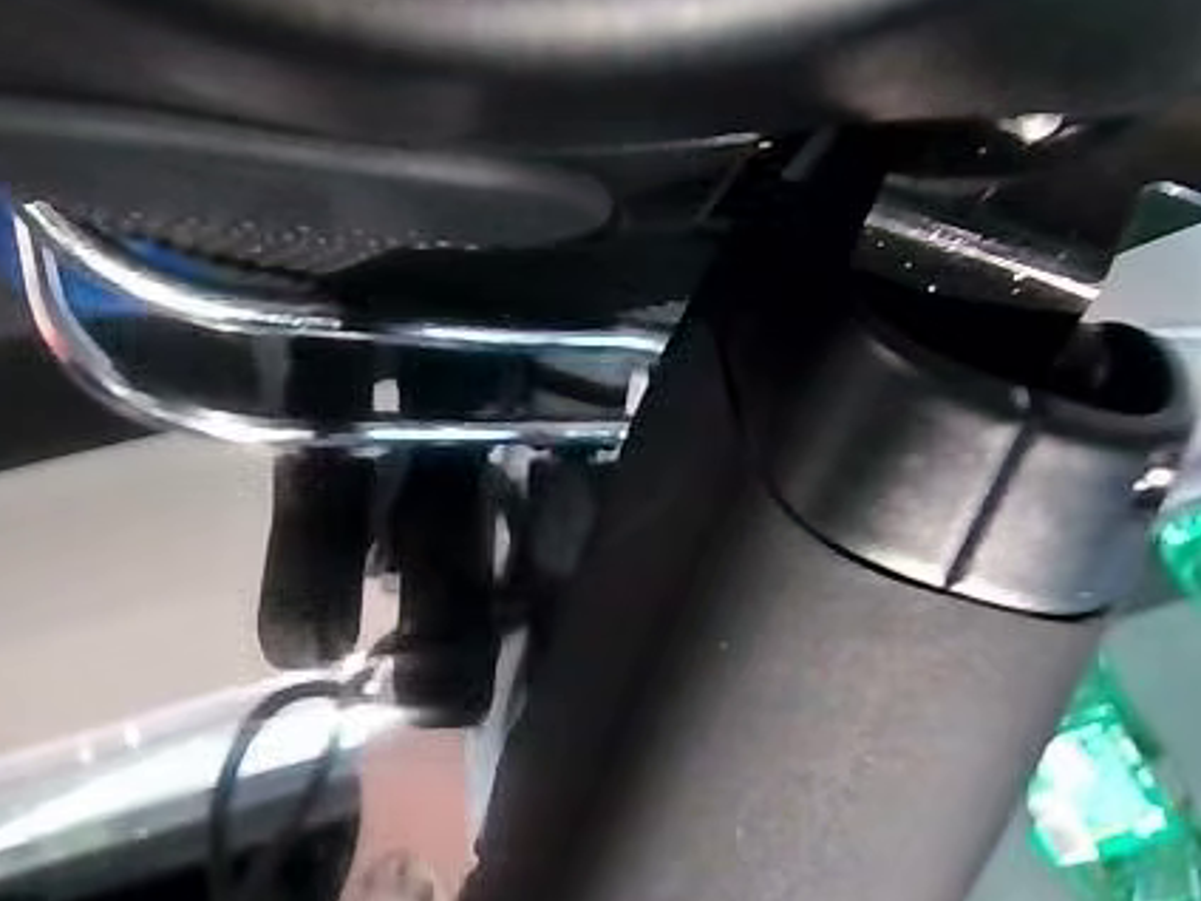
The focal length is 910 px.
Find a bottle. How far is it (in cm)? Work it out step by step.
Pixel: (1111, 828)
Edge pixels: (1076, 892), (1196, 834)
Apparent size = √((1196 - 1076)² + (892 - 834)²) = 133 px
Real size ≈ 6.0 cm
Depth = focal length · real size / apparent size = 910 · 6.0 / 133 = 41.1 cm
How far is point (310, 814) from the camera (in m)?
0.526
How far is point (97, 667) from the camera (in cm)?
68.8
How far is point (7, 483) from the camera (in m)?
0.748
